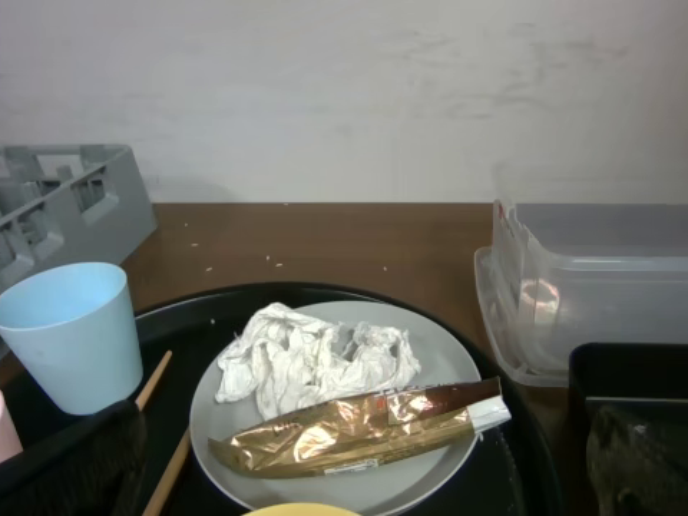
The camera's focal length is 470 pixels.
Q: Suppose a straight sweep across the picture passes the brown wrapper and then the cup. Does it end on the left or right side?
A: left
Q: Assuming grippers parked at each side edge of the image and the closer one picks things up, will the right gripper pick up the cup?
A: no
